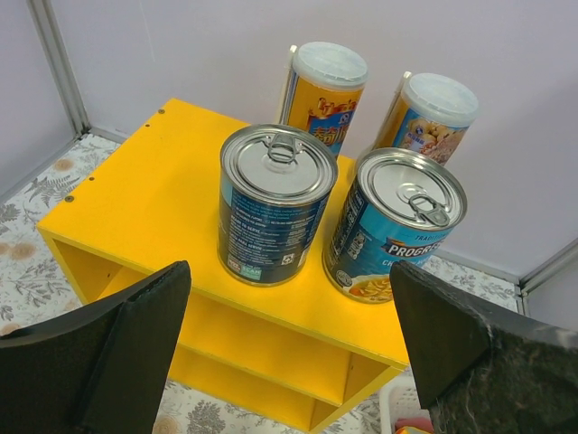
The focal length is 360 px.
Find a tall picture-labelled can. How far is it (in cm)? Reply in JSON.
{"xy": [328, 74], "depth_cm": 28.4}
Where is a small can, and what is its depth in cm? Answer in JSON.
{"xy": [406, 202], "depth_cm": 25.9}
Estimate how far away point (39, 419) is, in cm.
6.5
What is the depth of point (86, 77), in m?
0.805
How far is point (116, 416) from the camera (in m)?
0.088
